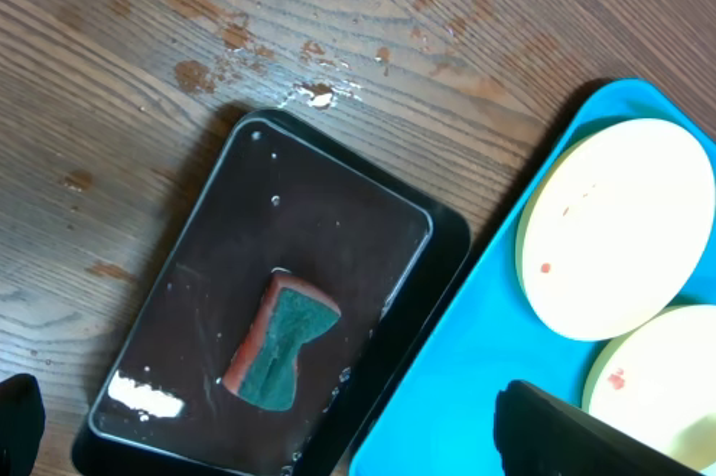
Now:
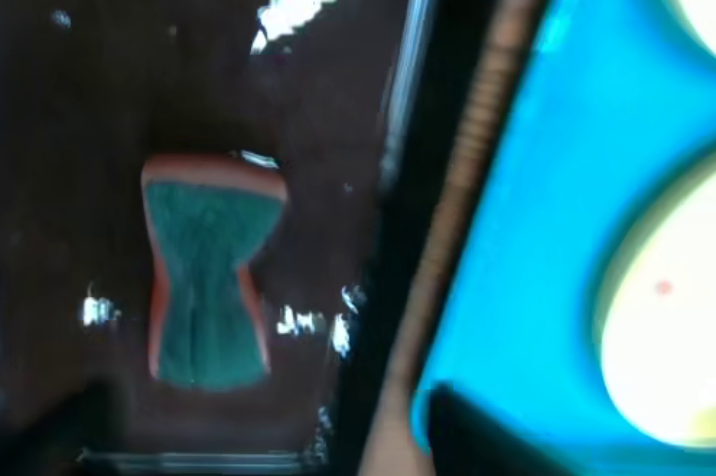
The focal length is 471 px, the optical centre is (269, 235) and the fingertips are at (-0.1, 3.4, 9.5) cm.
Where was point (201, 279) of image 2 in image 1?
[289, 345]
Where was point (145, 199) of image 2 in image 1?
[276, 294]
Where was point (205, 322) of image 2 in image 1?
[279, 370]
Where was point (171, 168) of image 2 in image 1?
[294, 283]
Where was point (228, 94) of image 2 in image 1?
[326, 255]
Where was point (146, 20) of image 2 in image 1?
[305, 211]
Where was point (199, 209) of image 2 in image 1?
[304, 309]
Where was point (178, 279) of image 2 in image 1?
[271, 340]
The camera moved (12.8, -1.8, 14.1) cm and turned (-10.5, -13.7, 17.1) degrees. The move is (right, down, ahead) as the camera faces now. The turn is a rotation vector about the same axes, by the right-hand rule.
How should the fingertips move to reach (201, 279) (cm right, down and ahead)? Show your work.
Same point in image 1: (289, 345)
Lens distortion: small
With the camera's turn undone = (289, 345) rotated by (10.5, 13.7, -17.1) degrees = (422, 233)
Disparity in x = 422 - 201 = 221 px
Pixels from centre = 422 - 269 = 153 px
Depth = (focal length · move right - pixels from centre · move ahead) / disparity = (471 · 12.8 - 153 · 14.1) / 221 = (6028.8 - 2157.3) / 221 = 3871.5 / 221 = 17.5 cm
Right of the camera = (x - centre x) · depth / focal length = (201 - 269) · 17.5 / 471 = -2.5 cm
Down from the camera = (y - centre y) · depth / focal length = (279 - 235) · 17.5 / 471 = 1.6 cm
From the fingertips = (right, down, depth) - fingertips = (-2.5, 1.6, 17.5) - (-0.1, 3.4, 9.5) = (-2.4, -1.8, 8.0) cm
Would closing now pinch that exact spot? no
